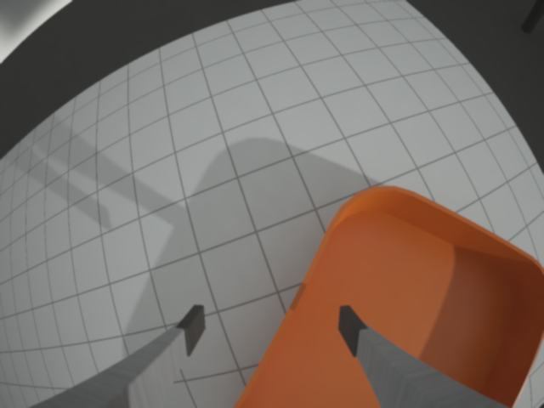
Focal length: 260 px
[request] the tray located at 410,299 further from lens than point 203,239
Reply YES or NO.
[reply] NO
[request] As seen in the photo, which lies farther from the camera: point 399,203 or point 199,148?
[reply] Between point 399,203 and point 199,148, the one lying at greater depth is point 199,148.
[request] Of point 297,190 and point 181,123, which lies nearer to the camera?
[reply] Of point 297,190 and point 181,123, the camera is closer to point 297,190.
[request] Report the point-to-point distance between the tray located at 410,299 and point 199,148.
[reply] The 3D distance between the tray located at 410,299 and point 199,148 comes to 220 mm.
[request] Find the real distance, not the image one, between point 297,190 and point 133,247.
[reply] A string stretched from point 297,190 to point 133,247 would measure 153 mm.
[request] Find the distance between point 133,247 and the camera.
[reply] Measured from the camera, point 133,247 is 211 mm away.
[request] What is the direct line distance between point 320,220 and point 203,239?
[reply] The distance separating point 320,220 and point 203,239 is roughly 94 mm.
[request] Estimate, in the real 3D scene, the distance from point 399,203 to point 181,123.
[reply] As the crow flies, point 399,203 to point 181,123 is 210 mm.
